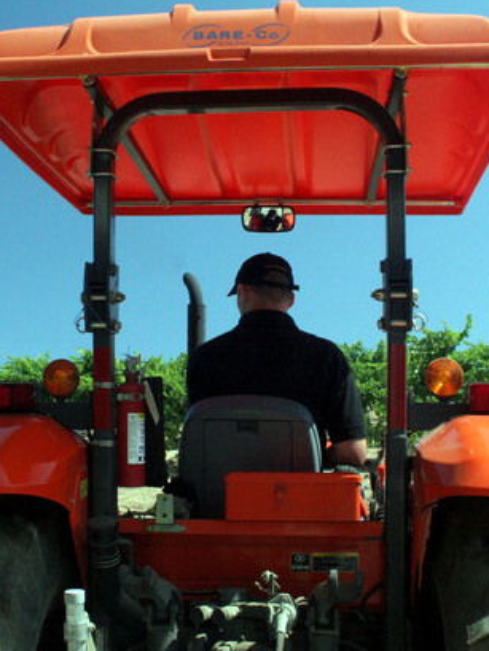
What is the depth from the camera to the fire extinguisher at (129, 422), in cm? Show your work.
Edge pixels: (130, 355), (132, 487)
True size parallel to the image plane ~ 37.7 cm
Size in pixels = sqrt((132 - 130)**2 + (487 - 355)**2) = 132 px
Focal length ~ 920 px
Depth = focal length * true size / size in pixels = 920 * 37.7 / 132 = 262.8 cm
